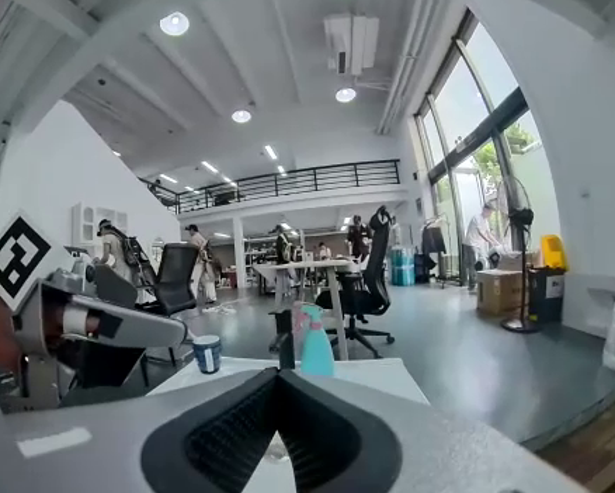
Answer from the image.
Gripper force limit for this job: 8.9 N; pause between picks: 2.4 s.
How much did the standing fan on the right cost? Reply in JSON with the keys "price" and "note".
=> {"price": null, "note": "The photo can't show what the fan cost."}
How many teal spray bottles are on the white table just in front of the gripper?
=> Just one.
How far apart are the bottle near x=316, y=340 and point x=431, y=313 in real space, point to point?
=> 8.5 ft
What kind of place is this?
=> It is a large, bright indoor workshop or office with a grey floor, tall windows and an upper level behind a black railing.
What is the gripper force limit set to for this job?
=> The gripper force limit is set to 8.9 N.
